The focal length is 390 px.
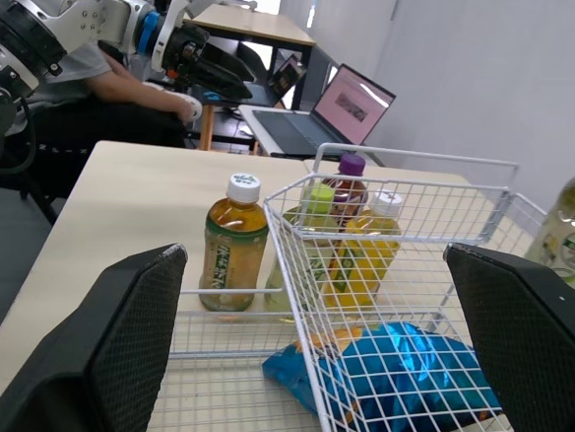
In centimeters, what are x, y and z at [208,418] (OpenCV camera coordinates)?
(-6.3, 16.2, 30.5)

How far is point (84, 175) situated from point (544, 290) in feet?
2.018

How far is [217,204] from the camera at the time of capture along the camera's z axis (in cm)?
36.4

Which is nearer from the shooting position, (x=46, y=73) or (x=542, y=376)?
(x=542, y=376)

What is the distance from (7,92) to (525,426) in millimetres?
431

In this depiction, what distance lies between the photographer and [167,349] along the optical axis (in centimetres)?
8.7

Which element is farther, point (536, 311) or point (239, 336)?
point (239, 336)

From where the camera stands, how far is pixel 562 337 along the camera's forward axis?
6.1 centimetres

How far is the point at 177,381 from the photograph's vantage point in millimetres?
331

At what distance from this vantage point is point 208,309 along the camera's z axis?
1.326 ft

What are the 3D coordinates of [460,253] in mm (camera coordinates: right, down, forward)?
(44, 10, 98)

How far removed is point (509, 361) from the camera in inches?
2.96

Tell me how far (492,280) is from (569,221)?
0.139 meters

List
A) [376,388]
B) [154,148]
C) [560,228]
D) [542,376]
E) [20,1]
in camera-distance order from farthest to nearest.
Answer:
[154,148] → [20,1] → [376,388] → [560,228] → [542,376]

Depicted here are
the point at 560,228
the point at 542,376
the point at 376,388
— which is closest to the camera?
the point at 542,376

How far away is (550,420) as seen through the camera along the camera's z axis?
0.065 m

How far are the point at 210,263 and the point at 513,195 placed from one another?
273 mm

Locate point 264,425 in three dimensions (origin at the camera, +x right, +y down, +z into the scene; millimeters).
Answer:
(-19, 168, 307)

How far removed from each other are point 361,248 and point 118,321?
0.321 meters

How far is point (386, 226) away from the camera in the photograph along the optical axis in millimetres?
377

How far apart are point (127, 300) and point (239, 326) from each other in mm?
340

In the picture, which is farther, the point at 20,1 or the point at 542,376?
the point at 20,1

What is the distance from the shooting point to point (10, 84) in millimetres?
349
